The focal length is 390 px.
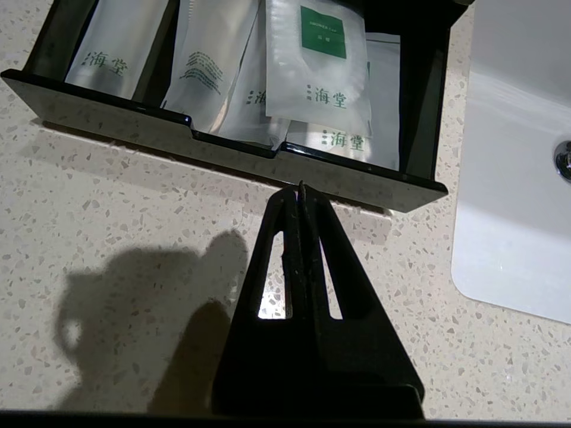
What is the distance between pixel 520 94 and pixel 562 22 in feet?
0.314

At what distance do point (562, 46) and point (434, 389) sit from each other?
386 millimetres

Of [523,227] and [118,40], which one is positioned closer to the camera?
[118,40]

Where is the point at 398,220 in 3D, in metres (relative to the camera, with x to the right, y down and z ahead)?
(0.070, 0.004, 0.245)

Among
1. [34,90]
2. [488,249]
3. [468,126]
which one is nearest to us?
[34,90]

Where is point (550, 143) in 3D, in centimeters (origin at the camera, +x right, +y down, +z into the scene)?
(31.7, -8.4, 48.1)

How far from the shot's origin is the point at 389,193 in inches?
8.07

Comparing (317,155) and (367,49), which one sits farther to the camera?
(367,49)

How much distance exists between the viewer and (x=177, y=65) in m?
0.208

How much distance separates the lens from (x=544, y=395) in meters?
0.234

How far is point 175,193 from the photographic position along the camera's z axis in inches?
8.65

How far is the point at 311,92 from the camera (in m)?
0.211

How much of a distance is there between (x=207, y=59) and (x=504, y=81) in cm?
40.0

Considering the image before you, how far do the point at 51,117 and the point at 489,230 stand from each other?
0.412 meters

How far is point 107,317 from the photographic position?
0.196 meters

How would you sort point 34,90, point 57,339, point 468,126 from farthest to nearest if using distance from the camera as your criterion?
point 468,126 > point 57,339 > point 34,90

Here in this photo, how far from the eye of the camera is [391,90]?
241 mm

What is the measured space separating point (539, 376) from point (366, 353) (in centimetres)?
22.3

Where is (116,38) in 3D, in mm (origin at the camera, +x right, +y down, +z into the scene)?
(-91, -94, 205)

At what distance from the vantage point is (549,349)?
242 mm

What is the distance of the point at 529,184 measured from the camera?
0.457 meters

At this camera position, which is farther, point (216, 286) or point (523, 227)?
point (523, 227)

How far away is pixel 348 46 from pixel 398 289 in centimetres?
14.6
